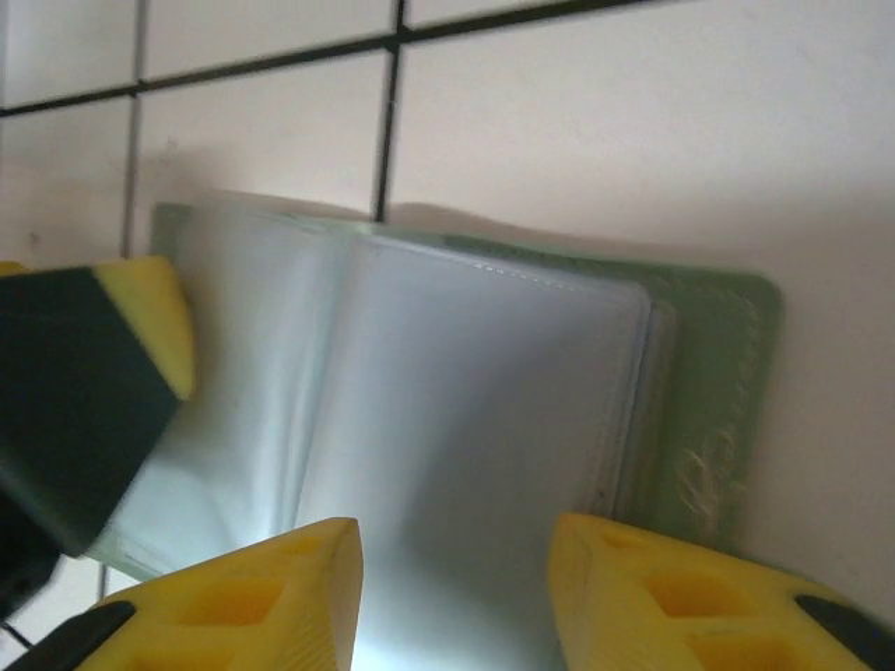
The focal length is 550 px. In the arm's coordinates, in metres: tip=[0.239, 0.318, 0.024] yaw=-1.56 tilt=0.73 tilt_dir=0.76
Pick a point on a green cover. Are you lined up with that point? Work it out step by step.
Green cover: at (713, 364)
Spot straight below the gripper: (490, 528)
Offset right in the picture ≈ 0.038 m
Offset up in the picture ≈ 0.031 m
Picture right, in the arm's axes = (cos(yaw), sin(yaw)) = (cos(-1.56), sin(-1.56)) = (0.011, -1.000)
Picture up, in the arm's axes = (-sin(yaw), cos(yaw)) = (1.000, 0.011)
Move = offset right * picture right + offset up * picture up = 0.038 * (0.011, -1.000) + 0.031 * (1.000, 0.011) = (0.031, -0.038) m
Target = tip + move = (0.239, 0.318) + (0.031, -0.038) = (0.270, 0.280) m
Distance to move = sqrt(0.031^2 + (-0.038)^2) = 0.049 m
Lined up (within 0.02 m)? 0.049 >= 0.02, so no
